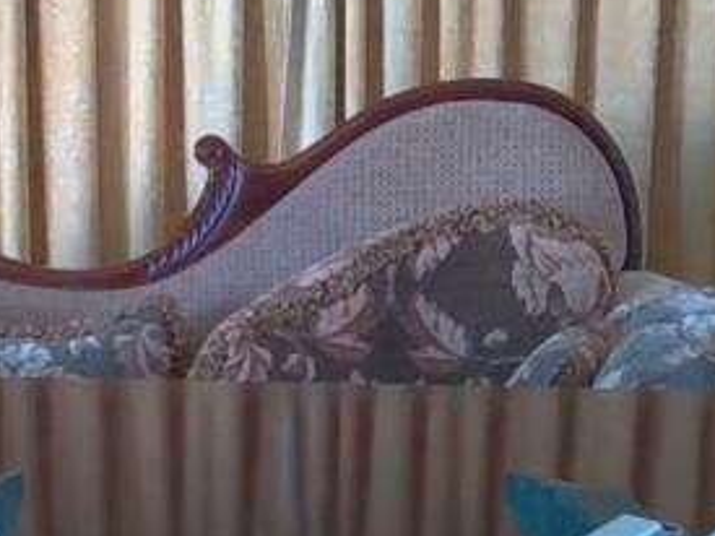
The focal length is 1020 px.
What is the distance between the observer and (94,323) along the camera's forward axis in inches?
70.08

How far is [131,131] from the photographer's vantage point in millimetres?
2450

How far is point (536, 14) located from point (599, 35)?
0.16 metres

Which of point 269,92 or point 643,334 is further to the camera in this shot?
point 269,92

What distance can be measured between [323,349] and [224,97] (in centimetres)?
93.2

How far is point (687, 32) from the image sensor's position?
2.52 m

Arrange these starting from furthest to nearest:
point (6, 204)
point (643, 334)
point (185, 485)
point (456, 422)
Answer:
1. point (6, 204)
2. point (643, 334)
3. point (456, 422)
4. point (185, 485)

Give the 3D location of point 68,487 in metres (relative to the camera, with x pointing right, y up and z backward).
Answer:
(-0.166, -0.127, -0.573)

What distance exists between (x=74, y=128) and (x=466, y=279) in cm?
117.0

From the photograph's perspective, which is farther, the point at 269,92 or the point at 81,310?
the point at 269,92

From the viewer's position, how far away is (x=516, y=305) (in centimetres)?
170.8

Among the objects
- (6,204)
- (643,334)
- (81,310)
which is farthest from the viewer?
(6,204)

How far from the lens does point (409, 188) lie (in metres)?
1.91

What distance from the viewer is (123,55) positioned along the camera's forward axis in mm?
2430

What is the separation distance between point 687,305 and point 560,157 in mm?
413

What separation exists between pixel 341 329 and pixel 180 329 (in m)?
0.30

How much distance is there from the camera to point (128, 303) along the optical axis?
1.89 meters

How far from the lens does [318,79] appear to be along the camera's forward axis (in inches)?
96.48

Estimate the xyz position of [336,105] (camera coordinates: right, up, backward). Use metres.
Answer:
(-0.054, 0.393, -2.474)

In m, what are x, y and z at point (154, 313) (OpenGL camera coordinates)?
(-0.361, -0.081, -1.787)

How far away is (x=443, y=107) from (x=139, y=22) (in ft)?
2.85

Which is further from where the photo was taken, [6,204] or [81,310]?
[6,204]

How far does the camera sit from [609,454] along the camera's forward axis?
66.8cm
